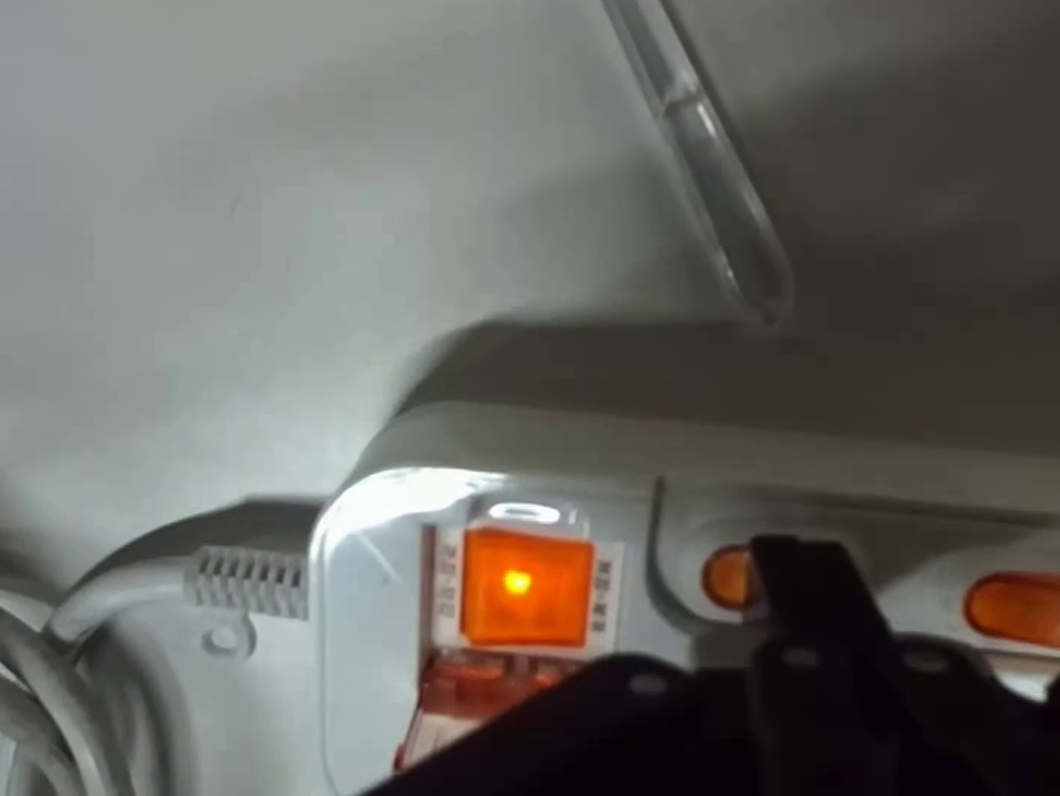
To grasp the square orange switch near column 529, row 571, the gripper must open about 21 millimetres.
The camera's distance to the oval orange switch near column 1036, row 609 comes out to 176 millimetres.
